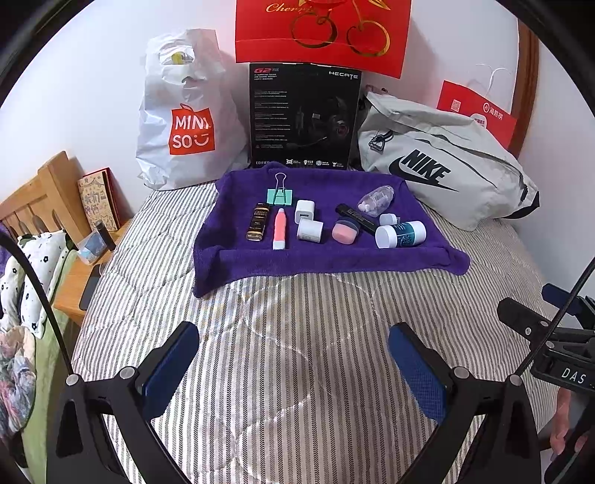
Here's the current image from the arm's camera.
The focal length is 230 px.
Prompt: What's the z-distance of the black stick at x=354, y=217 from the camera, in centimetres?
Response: 34.0 cm

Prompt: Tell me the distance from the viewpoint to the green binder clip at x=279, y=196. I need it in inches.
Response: 14.4 in

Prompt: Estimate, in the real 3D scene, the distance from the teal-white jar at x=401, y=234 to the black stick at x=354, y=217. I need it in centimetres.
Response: 8.0 cm

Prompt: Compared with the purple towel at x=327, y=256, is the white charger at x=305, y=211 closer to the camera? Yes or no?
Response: no

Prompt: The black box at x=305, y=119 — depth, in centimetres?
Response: 38.3 cm

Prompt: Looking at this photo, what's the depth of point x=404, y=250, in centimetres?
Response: 26.7 cm

